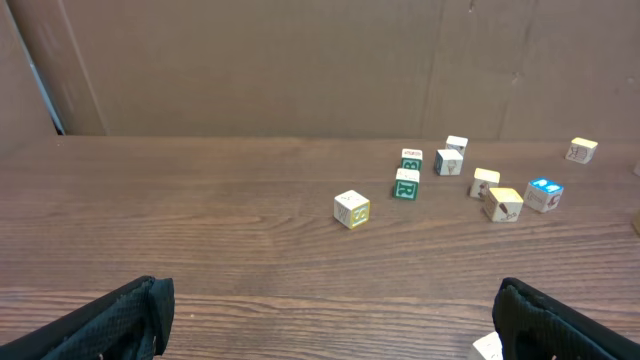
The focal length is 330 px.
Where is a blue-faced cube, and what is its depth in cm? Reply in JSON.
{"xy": [543, 193], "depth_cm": 39.7}
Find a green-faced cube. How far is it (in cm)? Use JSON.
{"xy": [407, 176], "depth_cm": 42.7}
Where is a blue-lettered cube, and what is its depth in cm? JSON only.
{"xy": [447, 166], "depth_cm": 48.1}
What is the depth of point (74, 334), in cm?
6.2
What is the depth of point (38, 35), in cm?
58.4
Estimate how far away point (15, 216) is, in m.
0.411
